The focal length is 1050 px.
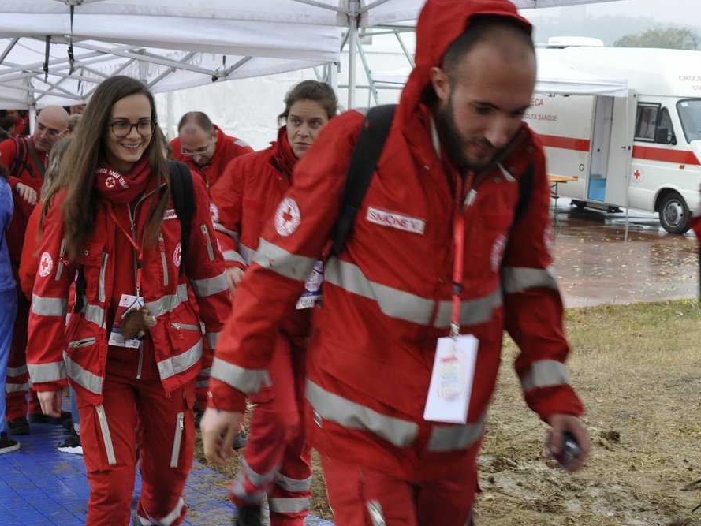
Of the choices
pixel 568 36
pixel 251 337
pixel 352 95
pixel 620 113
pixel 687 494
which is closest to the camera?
pixel 251 337

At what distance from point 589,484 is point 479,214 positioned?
4.05 metres

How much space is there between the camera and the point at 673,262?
59.1 ft

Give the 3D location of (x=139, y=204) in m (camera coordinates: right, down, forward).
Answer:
(-0.82, -0.23, 4.03)

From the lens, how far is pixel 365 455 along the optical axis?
2577mm

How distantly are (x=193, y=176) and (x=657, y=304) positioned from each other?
10185 mm

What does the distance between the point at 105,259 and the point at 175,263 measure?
28 cm

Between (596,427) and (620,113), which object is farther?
(620,113)

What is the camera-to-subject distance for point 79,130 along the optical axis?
3.98 m

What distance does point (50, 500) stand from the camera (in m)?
5.84

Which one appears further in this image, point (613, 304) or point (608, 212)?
point (608, 212)

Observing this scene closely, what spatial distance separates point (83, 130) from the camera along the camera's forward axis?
3952mm

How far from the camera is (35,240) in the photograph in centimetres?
438

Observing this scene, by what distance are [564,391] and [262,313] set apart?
2.81ft

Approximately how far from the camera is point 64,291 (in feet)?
12.6

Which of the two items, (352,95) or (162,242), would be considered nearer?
(162,242)

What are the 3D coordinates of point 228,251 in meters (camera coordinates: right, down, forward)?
(-0.61, -0.06, 5.19)

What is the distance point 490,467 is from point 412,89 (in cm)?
432

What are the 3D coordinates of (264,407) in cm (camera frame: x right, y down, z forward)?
(-38, 64, 463)

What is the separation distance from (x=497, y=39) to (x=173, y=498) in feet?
8.83

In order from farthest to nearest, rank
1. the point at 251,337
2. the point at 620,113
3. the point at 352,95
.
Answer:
the point at 620,113
the point at 352,95
the point at 251,337

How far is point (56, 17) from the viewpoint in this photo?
818cm

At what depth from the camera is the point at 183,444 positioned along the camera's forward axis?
4211mm
